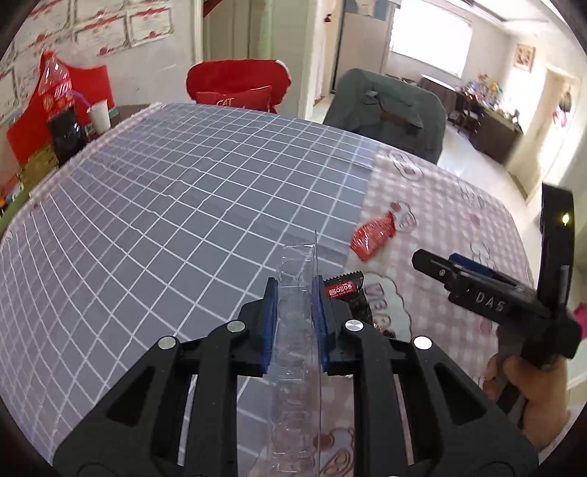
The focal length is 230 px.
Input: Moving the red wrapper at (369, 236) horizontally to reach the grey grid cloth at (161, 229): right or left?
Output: left
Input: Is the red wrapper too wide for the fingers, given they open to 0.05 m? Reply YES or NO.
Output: NO.
